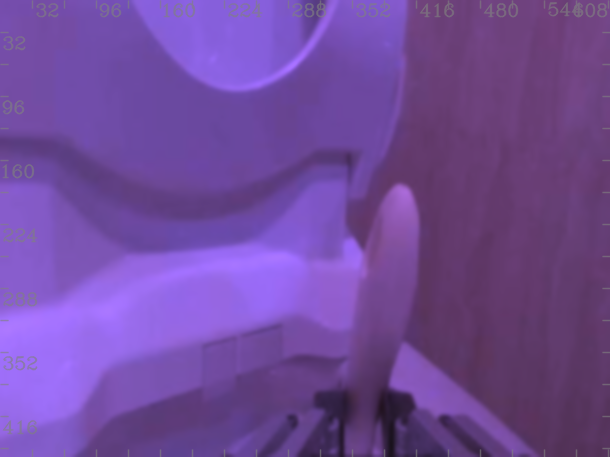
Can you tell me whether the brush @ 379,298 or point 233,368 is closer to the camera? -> The brush @ 379,298
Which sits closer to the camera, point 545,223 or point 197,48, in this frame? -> Point 197,48
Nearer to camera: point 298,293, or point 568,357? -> Point 298,293
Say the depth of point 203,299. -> Approximately 37.6 cm
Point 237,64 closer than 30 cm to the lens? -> No
